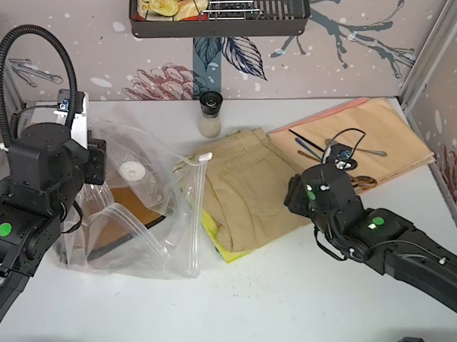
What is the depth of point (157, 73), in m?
1.225
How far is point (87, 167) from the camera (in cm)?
59.5
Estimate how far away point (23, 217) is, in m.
0.462
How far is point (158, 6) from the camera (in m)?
0.878
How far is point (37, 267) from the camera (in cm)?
47.6
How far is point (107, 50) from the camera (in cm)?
116.3
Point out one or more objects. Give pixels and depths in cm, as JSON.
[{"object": "black lid pepper grinder", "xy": [210, 100], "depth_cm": 107.8}, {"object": "metal spoon", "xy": [379, 152], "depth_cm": 112.0}]
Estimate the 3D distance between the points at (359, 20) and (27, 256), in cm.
102.4
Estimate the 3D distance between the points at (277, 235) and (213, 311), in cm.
21.1
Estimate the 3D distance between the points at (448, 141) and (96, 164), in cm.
95.9
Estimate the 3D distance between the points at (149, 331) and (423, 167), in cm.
80.6
